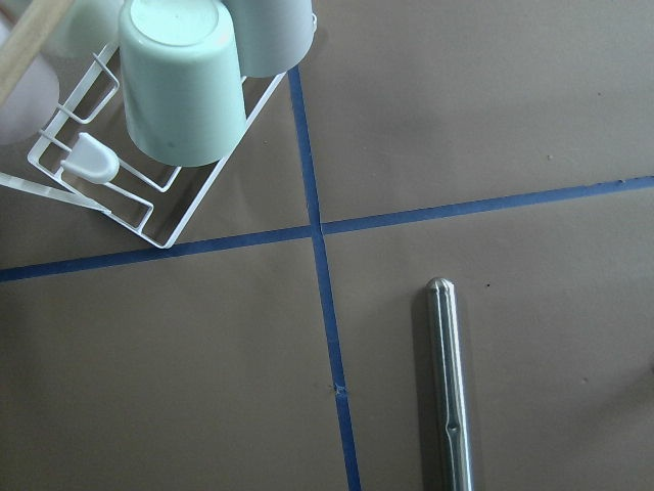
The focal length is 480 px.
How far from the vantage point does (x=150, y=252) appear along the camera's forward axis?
38.6 centimetres

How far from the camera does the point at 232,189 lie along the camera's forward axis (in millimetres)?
391

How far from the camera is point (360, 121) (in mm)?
397

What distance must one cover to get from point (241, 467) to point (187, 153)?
0.835 feet

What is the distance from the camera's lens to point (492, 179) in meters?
0.40

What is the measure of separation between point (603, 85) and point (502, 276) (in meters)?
0.19

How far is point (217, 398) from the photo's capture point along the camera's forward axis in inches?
15.17

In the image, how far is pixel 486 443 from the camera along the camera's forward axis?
0.39 m

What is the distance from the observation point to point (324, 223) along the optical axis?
1.291 ft

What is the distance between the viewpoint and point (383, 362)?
392 millimetres

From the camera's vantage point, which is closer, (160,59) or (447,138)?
(160,59)

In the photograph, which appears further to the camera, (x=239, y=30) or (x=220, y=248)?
(x=220, y=248)

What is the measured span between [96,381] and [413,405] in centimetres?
25.7

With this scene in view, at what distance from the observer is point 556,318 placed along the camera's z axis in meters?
0.40

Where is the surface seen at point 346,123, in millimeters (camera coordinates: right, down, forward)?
(16, -104, 397)

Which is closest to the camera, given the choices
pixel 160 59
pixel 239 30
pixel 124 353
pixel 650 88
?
pixel 160 59

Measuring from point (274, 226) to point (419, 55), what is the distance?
0.19m

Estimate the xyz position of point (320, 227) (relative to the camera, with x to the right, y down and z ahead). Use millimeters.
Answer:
(-6, -17, 393)

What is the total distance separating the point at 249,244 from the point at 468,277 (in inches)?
7.23

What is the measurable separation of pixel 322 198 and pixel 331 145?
45 millimetres

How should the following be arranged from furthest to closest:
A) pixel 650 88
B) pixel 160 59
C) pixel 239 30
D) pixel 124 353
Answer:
pixel 650 88 → pixel 124 353 → pixel 239 30 → pixel 160 59

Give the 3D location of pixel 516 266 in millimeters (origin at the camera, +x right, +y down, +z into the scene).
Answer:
(159, 15, 399)

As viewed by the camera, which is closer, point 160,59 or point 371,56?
point 160,59
